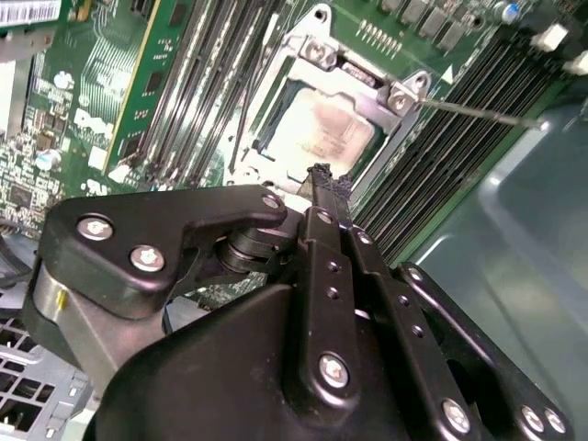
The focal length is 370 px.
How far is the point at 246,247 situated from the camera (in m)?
0.107

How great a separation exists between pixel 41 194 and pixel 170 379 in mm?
199

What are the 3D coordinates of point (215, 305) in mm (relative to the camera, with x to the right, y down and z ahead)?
(-53, 60, 251)

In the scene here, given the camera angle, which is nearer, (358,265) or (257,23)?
(358,265)

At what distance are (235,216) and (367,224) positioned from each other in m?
0.129

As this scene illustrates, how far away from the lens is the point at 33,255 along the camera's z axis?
0.797 feet

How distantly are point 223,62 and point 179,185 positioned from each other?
0.067 metres

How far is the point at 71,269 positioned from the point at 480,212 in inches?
7.50

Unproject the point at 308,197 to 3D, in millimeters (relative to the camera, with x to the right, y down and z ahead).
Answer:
(6, -9, 149)

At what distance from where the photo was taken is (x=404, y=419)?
0.068 m

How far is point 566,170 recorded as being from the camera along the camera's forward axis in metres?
0.159

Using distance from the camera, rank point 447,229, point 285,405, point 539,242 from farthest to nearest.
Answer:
1. point 447,229
2. point 539,242
3. point 285,405

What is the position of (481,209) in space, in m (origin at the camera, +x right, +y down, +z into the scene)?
(0.101, -0.005, 0.194)

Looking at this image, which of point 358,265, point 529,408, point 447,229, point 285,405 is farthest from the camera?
point 447,229

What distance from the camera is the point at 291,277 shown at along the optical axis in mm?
98

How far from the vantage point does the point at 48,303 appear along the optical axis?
0.073m

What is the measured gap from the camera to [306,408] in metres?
0.059

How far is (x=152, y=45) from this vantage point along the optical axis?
0.458 feet

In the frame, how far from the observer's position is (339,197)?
0.150 m

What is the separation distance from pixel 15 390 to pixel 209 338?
226 millimetres

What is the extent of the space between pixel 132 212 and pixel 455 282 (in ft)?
0.542

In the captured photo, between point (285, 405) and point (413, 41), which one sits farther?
point (413, 41)

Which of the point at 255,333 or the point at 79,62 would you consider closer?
the point at 255,333
